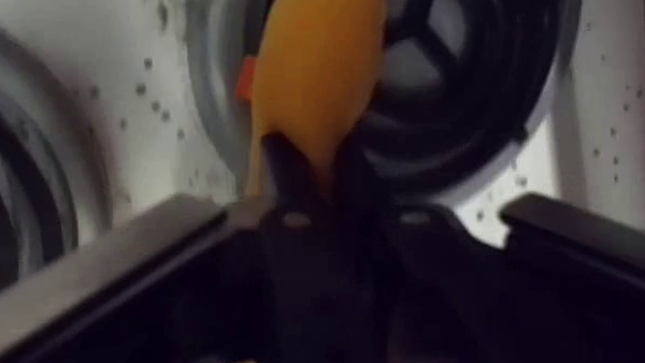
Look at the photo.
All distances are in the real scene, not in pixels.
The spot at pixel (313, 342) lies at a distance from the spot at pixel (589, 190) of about 9.7 inches.
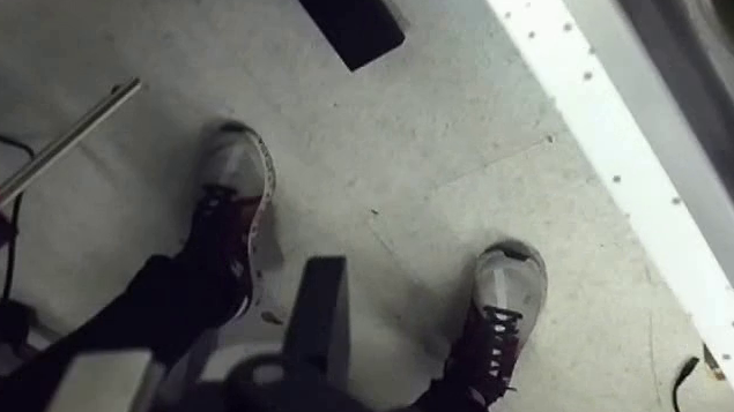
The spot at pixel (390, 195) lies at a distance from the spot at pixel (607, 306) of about 12.4 inches.
